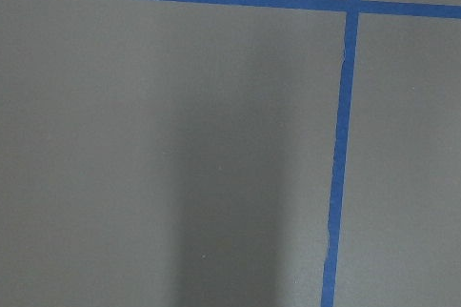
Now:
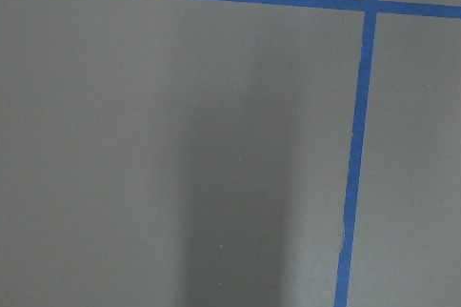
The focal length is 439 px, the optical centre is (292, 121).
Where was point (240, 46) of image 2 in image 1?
[219, 50]
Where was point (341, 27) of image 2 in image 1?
[322, 28]
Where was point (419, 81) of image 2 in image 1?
[404, 83]
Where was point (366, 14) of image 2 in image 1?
[347, 15]
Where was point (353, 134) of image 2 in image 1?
[337, 139]
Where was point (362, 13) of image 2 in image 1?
[343, 14]
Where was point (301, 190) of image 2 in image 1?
[284, 197]
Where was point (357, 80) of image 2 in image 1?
[340, 83]
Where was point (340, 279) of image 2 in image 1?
[325, 288]
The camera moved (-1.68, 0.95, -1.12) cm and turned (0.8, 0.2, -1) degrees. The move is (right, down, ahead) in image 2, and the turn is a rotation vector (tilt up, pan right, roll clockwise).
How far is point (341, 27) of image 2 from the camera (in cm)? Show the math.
Same point in image 1: (322, 28)
Lens distortion: small
Without the rotation = (322, 28) rotated by (-0.8, -0.2, 1) degrees = (322, 35)
Parallax in x = 322 - 341 = -19 px
Pixels from centre = 322 - 292 = 30 px
Depth = (focal length × move right - pixels from centre × move ahead) / parallax = (439 × (-1.68) - 30 × (-1.12)) / (-19) = (-737.52 - (-33.6)) / (-19) = -703.92 / (-19) = 37.0 cm
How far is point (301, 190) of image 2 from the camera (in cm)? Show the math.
Same point in image 1: (284, 197)
Lens distortion: small
Without the rotation = (284, 197) rotated by (-0.8, -0.2, 1) degrees = (281, 203)
Parallax in x = 281 - 301 = -20 px
Pixels from centre = 281 - 292 = -11 px
Depth = (focal length × move right - pixels from centre × move ahead) / parallax = (439 × (-1.68) - (-11) × (-1.12)) / (-20) = (-737.52 - 12.32) / (-20) = -749.84 / (-20) = 37.5 cm
